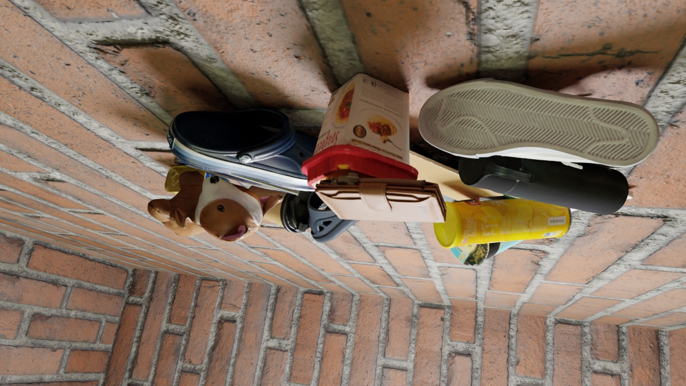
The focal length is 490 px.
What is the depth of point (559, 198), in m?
0.802
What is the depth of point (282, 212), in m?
0.916
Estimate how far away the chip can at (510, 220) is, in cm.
77.6
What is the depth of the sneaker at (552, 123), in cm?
54.4
